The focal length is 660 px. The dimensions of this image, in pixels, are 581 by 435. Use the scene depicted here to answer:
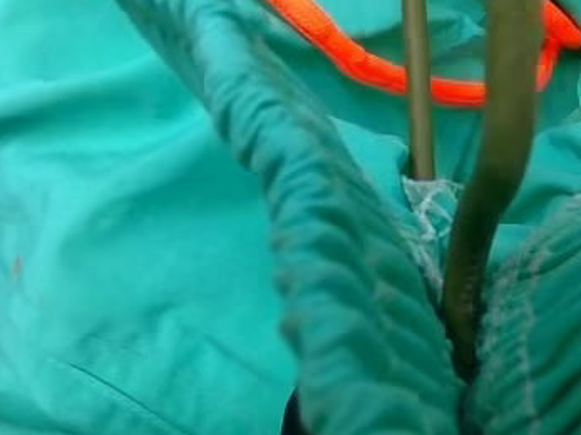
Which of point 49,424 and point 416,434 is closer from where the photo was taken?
point 416,434

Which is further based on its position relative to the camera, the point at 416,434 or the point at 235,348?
the point at 235,348

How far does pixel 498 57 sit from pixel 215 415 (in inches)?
3.56

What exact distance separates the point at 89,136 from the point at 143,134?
0.042 ft

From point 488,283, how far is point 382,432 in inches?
0.87

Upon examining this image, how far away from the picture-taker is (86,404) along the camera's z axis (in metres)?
0.134

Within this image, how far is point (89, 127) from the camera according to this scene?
0.147m

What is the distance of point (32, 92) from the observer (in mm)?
151

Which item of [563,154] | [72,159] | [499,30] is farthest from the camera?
[72,159]

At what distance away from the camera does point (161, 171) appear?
0.135 metres

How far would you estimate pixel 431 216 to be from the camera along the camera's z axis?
9.8 cm

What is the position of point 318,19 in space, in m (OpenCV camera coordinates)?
(0.006, -0.041, 0.135)

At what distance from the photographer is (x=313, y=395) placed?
0.223 feet

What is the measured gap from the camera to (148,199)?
135 millimetres

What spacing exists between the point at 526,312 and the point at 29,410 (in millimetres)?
109

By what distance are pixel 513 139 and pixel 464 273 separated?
0.017 m

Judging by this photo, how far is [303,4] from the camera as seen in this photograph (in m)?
0.135

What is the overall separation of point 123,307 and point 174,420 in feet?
0.079

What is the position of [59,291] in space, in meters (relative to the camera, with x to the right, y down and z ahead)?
(-0.046, 0.015, 0.137)

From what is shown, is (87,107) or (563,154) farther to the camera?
(87,107)

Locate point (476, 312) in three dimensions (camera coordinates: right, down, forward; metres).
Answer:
(0.021, 0.011, 0.074)

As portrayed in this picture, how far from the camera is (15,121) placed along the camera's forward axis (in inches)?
6.07

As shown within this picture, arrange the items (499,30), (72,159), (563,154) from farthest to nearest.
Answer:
1. (72,159)
2. (563,154)
3. (499,30)
